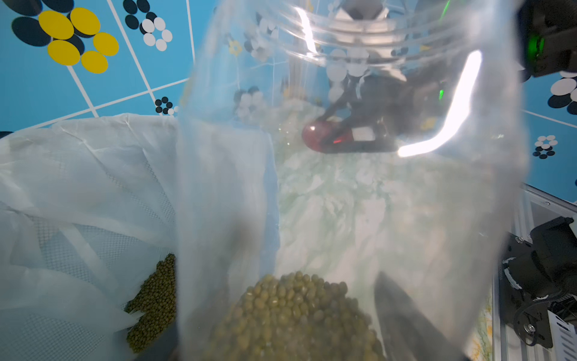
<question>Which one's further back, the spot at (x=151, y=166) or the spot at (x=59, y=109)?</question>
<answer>The spot at (x=59, y=109).</answer>
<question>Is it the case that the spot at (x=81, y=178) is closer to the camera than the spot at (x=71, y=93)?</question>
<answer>Yes.</answer>
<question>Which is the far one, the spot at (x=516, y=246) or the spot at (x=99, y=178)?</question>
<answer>The spot at (x=516, y=246).</answer>
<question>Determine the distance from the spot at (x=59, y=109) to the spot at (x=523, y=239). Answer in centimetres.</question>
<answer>About 94.0 centimeters.</answer>
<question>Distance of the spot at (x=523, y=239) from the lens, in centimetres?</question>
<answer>About 45.0 centimeters.</answer>
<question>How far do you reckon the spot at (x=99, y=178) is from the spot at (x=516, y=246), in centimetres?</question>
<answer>About 73.5 centimeters.</answer>
